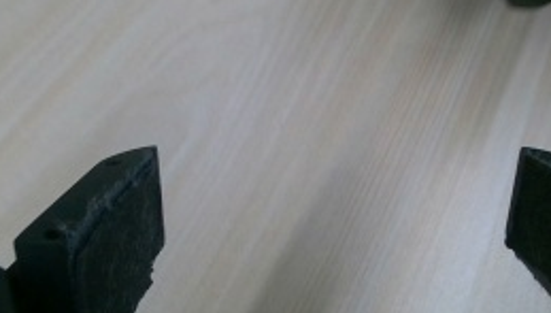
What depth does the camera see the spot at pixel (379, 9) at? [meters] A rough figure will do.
0.21 meters
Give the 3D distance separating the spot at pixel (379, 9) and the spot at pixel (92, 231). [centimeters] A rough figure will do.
18 centimeters
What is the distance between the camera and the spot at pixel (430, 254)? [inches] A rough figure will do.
7 inches
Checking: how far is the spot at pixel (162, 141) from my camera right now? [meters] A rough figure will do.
0.18 meters
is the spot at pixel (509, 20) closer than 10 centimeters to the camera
no
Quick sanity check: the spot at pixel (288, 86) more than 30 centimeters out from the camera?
no
